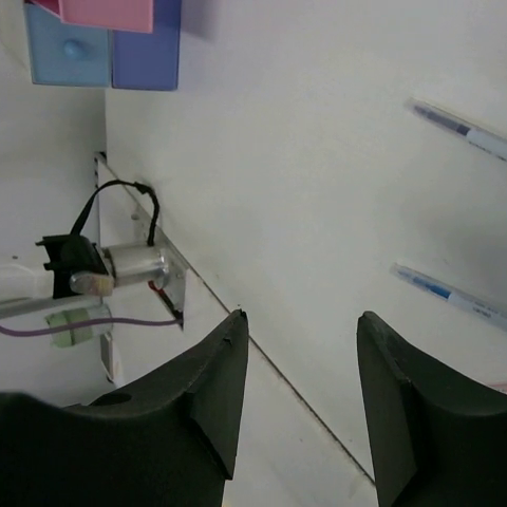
The axial distance from the jaws to the pink drawer-box at <126, 18> is 12.7 in.
In this image, the pink drawer-box at <126, 18> sits on the gripper's left.
